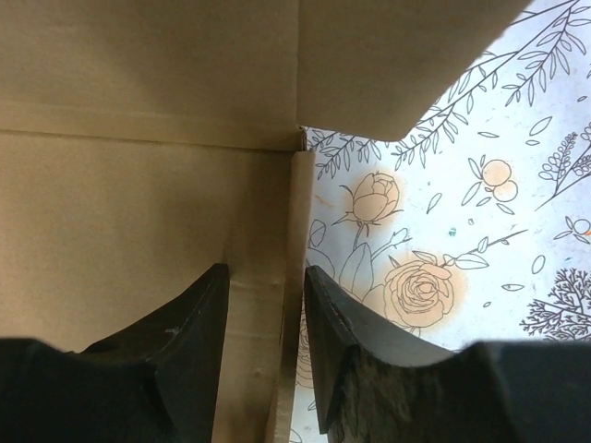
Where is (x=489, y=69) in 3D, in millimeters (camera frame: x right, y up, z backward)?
(69, 54, -147)

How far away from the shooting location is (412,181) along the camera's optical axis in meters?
0.151

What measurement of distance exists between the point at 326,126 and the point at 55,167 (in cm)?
10.5

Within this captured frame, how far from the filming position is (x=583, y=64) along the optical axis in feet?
0.481

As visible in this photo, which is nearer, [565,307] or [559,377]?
[559,377]

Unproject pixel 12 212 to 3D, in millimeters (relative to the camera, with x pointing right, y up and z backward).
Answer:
(-113, 4, -150)

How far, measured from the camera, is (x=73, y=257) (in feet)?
0.498

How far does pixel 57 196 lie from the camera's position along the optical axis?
15.0 cm

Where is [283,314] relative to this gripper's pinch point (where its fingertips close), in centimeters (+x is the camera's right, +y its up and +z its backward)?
(0.7, -1.4, 0.4)

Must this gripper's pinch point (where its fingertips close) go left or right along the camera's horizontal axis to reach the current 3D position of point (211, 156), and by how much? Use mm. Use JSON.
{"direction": "left", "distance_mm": 20}

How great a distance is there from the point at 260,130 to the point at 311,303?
61 mm

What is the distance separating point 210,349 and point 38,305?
0.317 ft

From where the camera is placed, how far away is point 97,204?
0.492 ft

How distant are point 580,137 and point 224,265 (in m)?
0.136

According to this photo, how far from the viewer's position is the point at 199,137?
0.472 ft

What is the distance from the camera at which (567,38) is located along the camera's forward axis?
0.146 metres

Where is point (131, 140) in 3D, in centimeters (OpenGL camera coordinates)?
(-6.2, 3.1, -14.7)

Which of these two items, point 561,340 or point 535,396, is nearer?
point 535,396

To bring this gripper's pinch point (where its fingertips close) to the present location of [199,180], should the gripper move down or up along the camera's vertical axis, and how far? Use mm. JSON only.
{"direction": "up", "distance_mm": 36}

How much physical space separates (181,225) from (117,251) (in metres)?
0.028

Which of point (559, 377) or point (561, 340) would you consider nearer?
point (559, 377)

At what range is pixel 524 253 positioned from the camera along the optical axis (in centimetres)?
15.3

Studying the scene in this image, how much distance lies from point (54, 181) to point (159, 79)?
72mm

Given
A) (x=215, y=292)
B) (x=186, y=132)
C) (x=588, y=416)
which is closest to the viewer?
(x=588, y=416)

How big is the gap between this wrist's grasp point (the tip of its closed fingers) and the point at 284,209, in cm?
2.6

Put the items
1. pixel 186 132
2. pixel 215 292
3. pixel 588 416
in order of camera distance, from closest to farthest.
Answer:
pixel 588 416, pixel 215 292, pixel 186 132

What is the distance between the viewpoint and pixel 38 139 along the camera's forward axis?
14.7 centimetres
